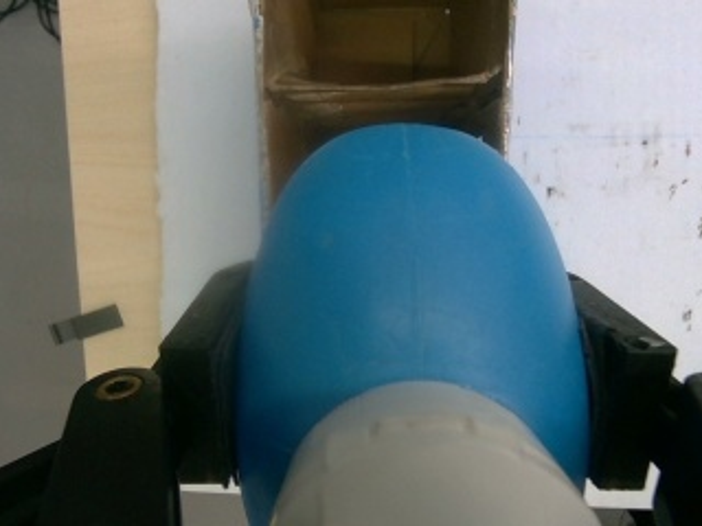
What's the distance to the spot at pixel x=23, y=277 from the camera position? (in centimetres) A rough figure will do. 107
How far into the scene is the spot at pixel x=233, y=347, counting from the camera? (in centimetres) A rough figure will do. 8
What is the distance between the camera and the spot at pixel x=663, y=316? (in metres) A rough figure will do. 0.37
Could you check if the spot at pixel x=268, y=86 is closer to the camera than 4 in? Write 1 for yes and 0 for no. 0
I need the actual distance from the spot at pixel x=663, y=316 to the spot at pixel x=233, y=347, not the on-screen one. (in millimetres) 392
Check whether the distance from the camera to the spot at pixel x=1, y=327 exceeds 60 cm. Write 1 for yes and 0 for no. 1
